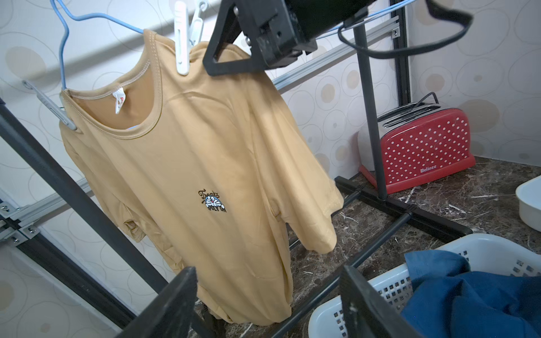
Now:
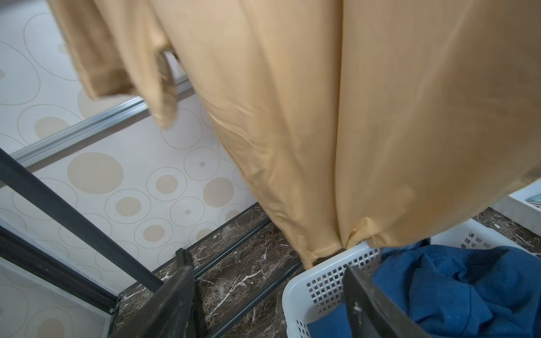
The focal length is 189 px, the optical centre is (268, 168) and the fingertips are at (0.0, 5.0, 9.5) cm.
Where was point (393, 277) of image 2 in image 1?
[429, 307]
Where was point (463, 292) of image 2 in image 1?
[515, 328]
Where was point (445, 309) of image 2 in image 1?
out of view
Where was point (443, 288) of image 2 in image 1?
[491, 322]
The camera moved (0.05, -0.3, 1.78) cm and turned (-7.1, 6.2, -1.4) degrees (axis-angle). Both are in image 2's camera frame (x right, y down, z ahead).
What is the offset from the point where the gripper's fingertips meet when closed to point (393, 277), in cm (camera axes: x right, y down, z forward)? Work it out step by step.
Same point in image 1: (429, 307)
Lens distortion: small
Corrected for the turn = (429, 307) rotated by (7.1, -6.2, 1.4) degrees = (384, 268)
Shift in x = 384 − 393 = -9 px, too small to triangulate
Estimated depth ≈ 27.0 cm
Right of the camera ≈ 17.8 cm
Down from the camera ≈ 14.6 cm
Offset = (right, down, depth) − fingertips = (17.8, 14.6, 27.0) − (0.0, 5.0, 9.5) = (17.8, 9.6, 17.5) cm
Between the fingers? no
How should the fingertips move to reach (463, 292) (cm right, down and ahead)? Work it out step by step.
Same point in image 1: (515, 328)
Lens distortion: small, but non-square pixels can throw off triangulation
Estimated depth ≈ 21.3 cm
Right of the camera ≈ 22.0 cm
Down from the camera ≈ 13.1 cm
Offset = (right, down, depth) − fingertips = (22.0, 13.1, 21.3) − (0.0, 5.0, 9.5) = (22.0, 8.1, 11.8) cm
Between the fingers? no
